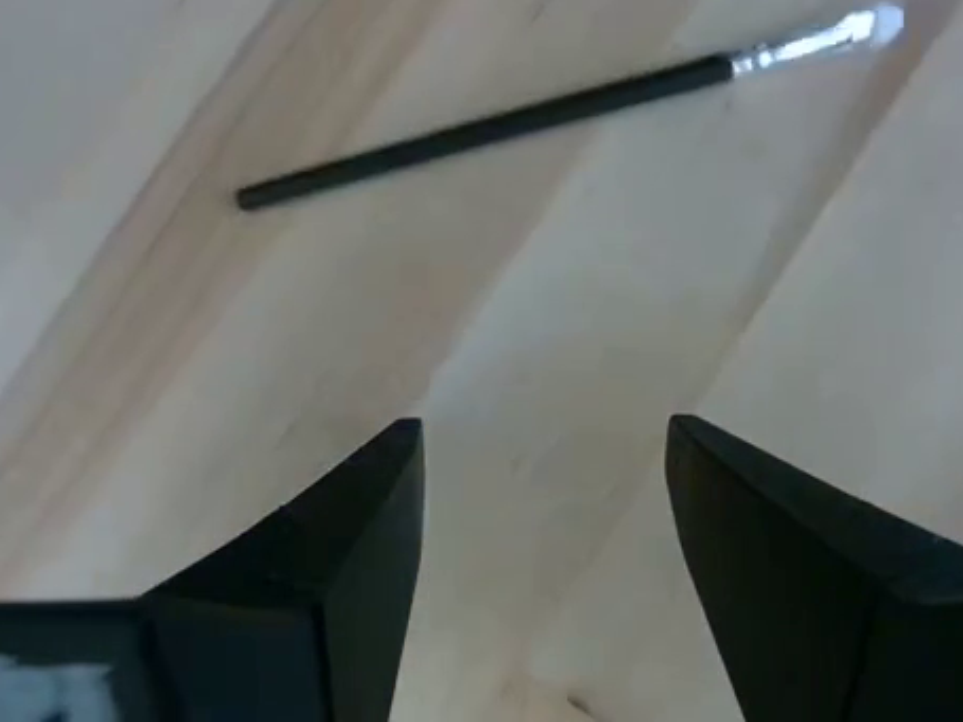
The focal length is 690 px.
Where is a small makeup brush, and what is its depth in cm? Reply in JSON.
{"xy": [866, 30], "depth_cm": 14.2}
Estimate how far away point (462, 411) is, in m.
0.14
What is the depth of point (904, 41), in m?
0.14
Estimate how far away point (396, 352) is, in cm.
13.8
